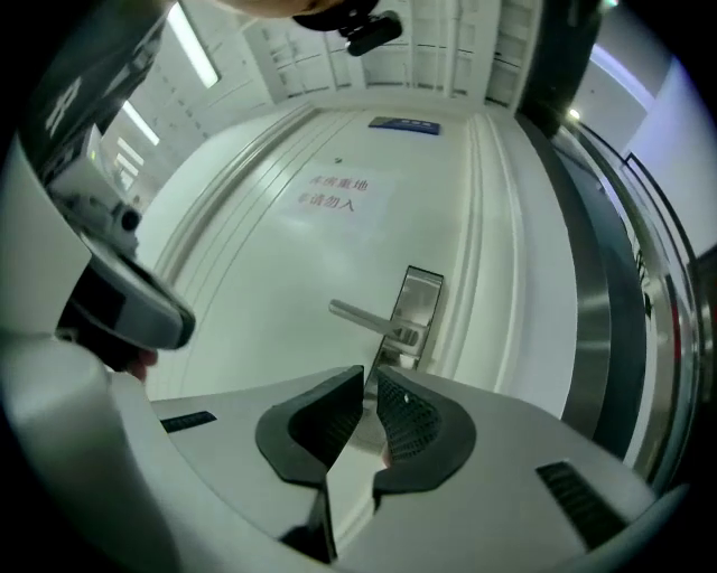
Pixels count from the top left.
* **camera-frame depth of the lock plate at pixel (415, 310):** 27.6 cm
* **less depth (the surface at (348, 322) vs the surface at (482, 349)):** The surface at (482, 349)
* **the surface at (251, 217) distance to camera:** 40.6 cm
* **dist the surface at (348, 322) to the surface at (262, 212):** 38.5 cm
